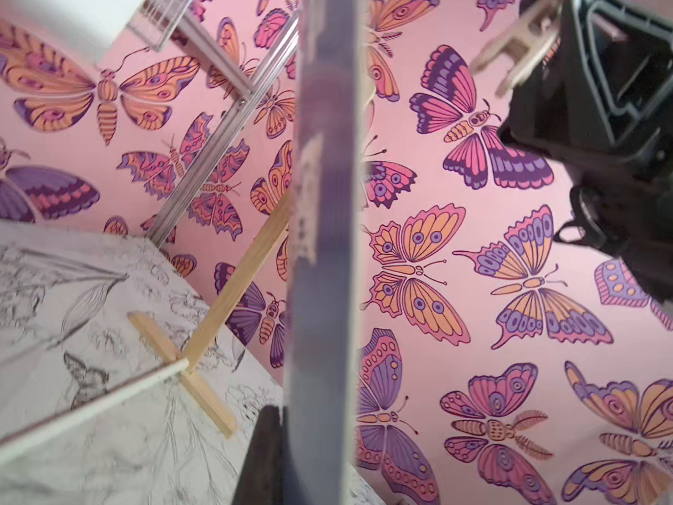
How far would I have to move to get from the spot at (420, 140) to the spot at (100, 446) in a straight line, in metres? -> Roughly 0.676 m
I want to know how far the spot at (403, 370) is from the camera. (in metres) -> Roughly 0.713 m
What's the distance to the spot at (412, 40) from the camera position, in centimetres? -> Roughly 73.3 cm
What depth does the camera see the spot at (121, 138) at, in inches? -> Roughly 23.1 in
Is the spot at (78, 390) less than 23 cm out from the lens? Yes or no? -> No
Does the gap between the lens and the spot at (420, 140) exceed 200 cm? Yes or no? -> No
